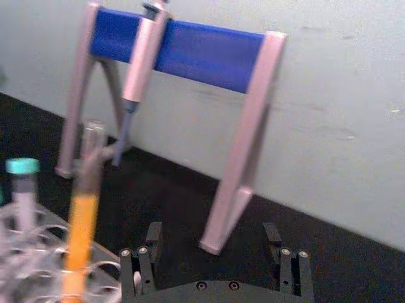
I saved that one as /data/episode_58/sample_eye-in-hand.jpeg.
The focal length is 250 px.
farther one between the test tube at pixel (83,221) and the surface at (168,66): the surface at (168,66)
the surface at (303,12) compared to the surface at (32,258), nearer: the surface at (32,258)
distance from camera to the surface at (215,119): 46.0 cm
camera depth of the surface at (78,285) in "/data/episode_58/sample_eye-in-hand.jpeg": 19.9 cm
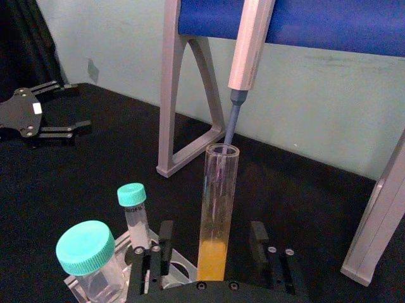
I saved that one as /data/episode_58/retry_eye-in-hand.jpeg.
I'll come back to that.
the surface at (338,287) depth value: 24.4 cm
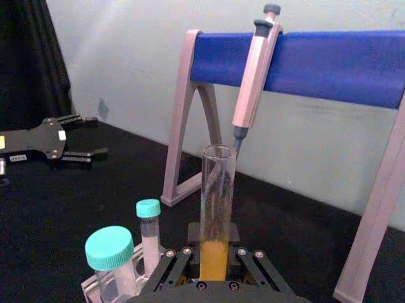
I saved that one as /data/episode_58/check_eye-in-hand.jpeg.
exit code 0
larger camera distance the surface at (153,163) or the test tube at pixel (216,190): the surface at (153,163)
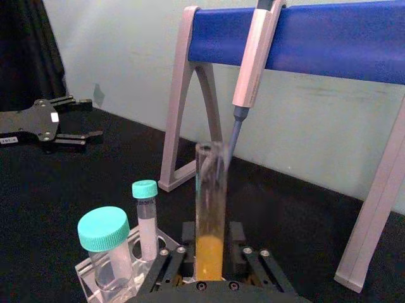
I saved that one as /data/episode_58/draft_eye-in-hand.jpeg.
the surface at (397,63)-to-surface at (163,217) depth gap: 14.6 cm
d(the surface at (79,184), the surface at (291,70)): 37.5 cm
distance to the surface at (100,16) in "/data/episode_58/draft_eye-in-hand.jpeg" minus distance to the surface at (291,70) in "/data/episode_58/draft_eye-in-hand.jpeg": 37.5 cm
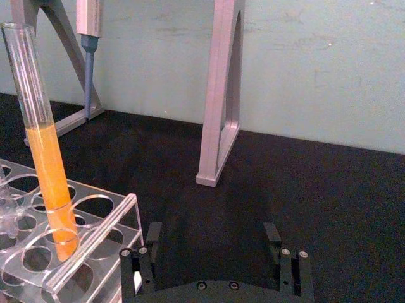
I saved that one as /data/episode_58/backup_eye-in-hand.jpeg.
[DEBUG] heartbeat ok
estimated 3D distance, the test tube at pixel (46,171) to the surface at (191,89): 31.5 cm
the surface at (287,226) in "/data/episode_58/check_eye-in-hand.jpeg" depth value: 37.5 cm
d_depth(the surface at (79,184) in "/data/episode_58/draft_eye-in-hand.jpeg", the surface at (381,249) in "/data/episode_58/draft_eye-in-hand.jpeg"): 12.6 cm
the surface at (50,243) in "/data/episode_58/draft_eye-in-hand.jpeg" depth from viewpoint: 31.3 cm
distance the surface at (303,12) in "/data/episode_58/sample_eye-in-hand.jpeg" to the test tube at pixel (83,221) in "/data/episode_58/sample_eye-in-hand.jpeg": 37.5 cm
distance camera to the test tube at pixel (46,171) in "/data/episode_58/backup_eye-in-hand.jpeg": 17.8 cm
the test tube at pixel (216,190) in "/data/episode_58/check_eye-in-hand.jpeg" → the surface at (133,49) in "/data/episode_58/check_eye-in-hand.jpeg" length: 60.0 cm
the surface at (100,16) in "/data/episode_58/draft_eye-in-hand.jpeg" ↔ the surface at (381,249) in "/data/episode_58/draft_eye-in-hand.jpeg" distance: 75.9 cm
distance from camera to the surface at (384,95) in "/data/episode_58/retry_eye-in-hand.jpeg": 30.9 cm
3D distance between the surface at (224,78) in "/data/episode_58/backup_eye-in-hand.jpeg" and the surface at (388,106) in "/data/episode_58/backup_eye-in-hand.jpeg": 27.1 cm
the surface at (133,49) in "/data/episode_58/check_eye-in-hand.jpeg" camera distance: 62.3 cm
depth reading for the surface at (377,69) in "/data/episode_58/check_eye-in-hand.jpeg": 22.7 cm
